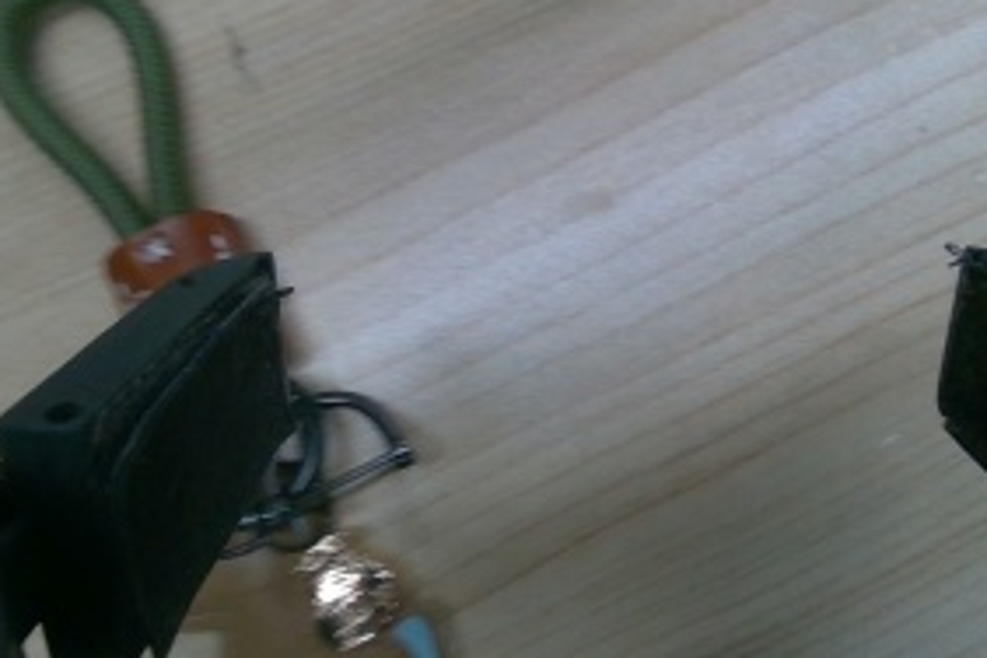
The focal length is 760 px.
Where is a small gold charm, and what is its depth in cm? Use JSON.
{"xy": [355, 582], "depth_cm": 13.1}
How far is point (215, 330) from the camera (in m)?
0.079
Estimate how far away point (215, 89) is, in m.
0.155
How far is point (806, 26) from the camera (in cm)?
14.9
